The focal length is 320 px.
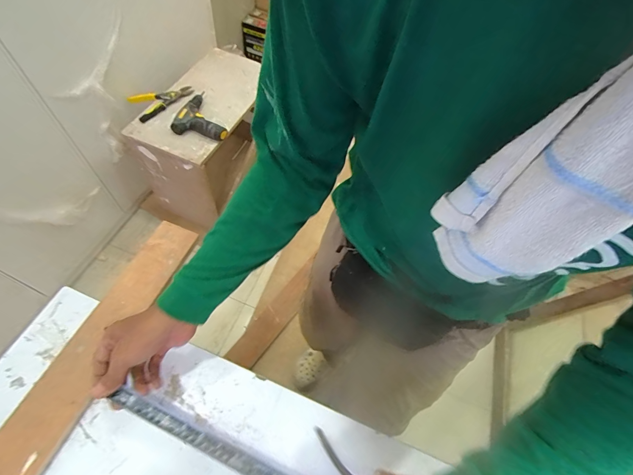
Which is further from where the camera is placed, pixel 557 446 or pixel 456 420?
pixel 456 420

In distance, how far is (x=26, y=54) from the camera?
72.4 cm

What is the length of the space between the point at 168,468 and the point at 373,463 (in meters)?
0.284

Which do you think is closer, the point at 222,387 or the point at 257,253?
the point at 257,253

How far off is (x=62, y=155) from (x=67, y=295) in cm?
73.1

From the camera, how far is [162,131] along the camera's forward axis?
1.113 metres

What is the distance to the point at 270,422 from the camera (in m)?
0.476

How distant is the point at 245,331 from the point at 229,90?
0.975 meters

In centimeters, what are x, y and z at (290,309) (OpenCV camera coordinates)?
(-11.4, 30.0, 133.9)

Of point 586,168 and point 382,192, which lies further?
point 382,192

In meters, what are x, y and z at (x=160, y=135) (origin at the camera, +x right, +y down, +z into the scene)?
(-0.552, -0.359, 1.102)

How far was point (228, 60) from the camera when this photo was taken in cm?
141.2

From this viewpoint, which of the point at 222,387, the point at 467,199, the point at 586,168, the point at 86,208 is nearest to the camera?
the point at 586,168

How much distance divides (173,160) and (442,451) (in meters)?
1.485

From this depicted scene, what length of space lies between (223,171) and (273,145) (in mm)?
1429

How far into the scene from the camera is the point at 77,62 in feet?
3.071

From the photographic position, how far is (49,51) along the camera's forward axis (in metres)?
0.792

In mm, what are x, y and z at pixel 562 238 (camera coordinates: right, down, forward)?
(148, 1, 197)

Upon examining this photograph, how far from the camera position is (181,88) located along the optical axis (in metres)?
1.221

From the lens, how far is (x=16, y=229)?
928 millimetres

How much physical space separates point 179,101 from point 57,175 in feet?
1.576

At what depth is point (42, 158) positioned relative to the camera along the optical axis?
0.929 m

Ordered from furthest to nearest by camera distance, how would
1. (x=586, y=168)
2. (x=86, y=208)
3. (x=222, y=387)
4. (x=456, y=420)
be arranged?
1. (x=456, y=420)
2. (x=86, y=208)
3. (x=222, y=387)
4. (x=586, y=168)
